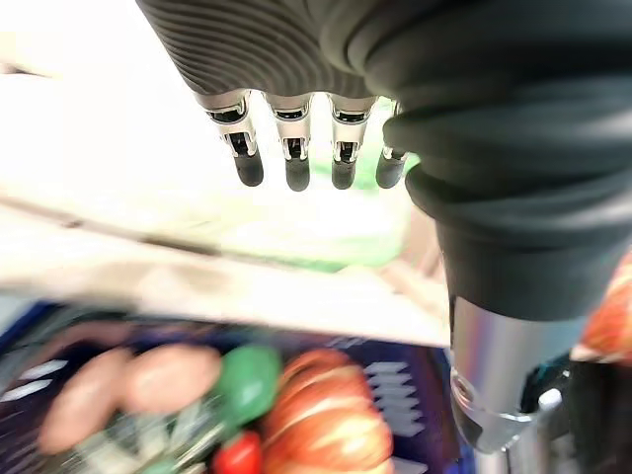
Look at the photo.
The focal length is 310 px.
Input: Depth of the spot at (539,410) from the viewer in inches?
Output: 2.5 inches
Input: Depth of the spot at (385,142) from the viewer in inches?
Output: 2.8 inches
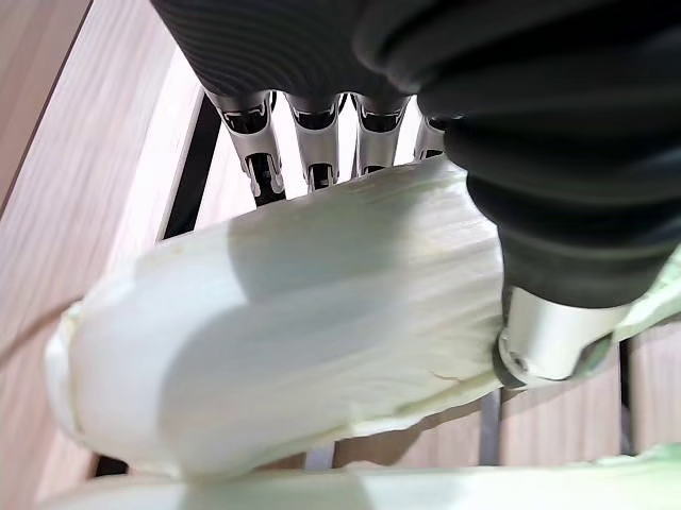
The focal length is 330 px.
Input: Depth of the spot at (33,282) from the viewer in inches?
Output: 4.8 inches
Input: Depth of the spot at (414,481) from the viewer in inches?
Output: 5.0 inches
